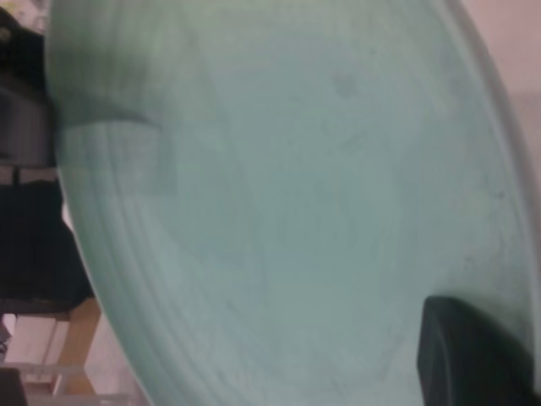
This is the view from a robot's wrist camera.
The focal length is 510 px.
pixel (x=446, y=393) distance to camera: 9 centimeters.
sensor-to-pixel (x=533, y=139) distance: 25 centimeters.
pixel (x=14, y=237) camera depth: 142 centimeters.
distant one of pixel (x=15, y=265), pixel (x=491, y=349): Pixel (x=15, y=265).
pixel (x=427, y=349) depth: 12 centimeters.
